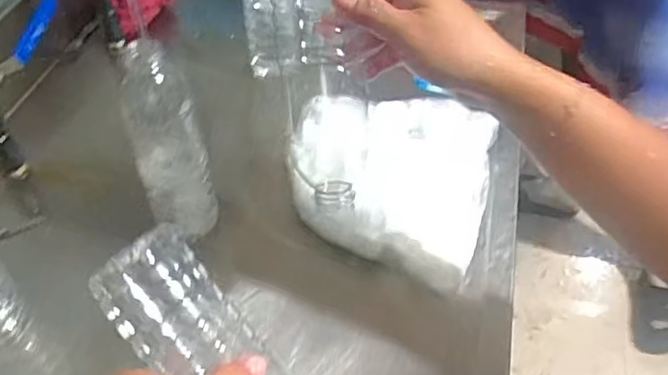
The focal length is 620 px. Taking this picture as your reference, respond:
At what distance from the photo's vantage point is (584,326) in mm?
1531

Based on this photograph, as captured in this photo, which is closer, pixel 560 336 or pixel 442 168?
pixel 442 168

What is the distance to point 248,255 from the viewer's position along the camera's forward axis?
1.956ft

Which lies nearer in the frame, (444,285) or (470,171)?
(444,285)

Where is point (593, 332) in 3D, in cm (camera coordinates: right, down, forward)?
(62.9, 35.1, 151.9)

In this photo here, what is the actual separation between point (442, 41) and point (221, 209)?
32.0cm

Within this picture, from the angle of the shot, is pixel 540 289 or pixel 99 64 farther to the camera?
pixel 540 289

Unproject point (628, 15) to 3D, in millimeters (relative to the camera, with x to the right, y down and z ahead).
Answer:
(519, -303, 1118)

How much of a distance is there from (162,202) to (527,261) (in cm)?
126.2

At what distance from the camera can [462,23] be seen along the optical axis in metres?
0.383

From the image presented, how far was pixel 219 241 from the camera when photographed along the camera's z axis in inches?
23.77

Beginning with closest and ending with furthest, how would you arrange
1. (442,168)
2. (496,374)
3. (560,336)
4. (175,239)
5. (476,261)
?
(175,239) → (496,374) → (476,261) → (442,168) → (560,336)

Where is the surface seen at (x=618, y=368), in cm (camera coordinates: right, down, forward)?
(66.1, 42.2, 146.0)

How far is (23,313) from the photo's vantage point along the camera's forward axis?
21.19 inches

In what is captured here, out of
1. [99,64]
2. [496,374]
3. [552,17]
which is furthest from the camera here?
[552,17]

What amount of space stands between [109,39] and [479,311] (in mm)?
605

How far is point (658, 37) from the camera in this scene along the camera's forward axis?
103.7 cm

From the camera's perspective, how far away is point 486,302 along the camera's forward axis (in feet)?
1.822

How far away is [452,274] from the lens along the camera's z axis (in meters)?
0.548

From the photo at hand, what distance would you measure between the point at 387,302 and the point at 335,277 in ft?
0.180

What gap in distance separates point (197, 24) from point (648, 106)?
789 mm

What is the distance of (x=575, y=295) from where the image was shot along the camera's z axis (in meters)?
1.582

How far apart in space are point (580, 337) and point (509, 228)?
1047 mm
